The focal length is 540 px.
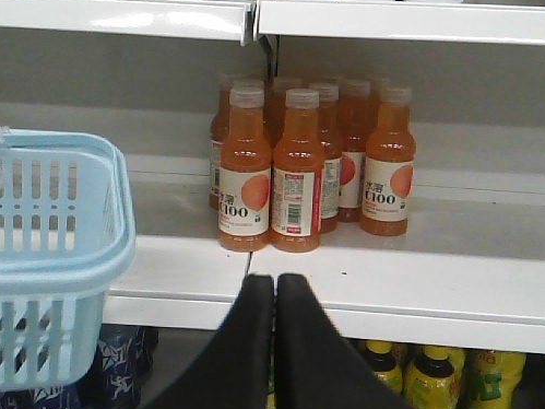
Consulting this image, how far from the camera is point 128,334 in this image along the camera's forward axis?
785 mm

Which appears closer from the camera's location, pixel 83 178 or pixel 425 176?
pixel 83 178

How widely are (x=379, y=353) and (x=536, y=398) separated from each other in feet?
1.104

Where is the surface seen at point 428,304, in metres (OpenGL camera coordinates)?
(0.163, -0.105, -0.573)

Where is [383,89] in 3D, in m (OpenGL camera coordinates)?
(0.143, 0.148, -0.689)

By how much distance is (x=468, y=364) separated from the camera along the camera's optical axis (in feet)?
2.505

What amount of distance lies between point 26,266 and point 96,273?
3.7 cm

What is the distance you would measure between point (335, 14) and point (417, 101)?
41.9 centimetres

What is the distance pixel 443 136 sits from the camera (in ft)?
2.770

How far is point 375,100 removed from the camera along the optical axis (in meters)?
0.736

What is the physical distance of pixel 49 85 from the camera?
2.806ft

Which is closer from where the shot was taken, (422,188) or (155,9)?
(155,9)

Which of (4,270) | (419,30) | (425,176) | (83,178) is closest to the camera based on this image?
(4,270)

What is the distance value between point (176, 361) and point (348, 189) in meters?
0.438

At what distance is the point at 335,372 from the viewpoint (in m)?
0.080

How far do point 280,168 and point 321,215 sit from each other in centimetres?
10.1

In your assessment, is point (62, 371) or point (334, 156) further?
point (334, 156)

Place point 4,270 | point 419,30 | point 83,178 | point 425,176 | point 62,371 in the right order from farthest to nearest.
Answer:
point 425,176 → point 83,178 → point 419,30 → point 62,371 → point 4,270

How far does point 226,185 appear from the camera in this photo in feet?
2.124

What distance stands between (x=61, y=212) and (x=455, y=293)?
41.5 cm

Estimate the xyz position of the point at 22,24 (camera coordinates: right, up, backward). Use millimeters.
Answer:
(-218, 157, -468)

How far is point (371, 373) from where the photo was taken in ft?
0.265

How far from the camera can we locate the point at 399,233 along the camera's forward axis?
28.73 inches
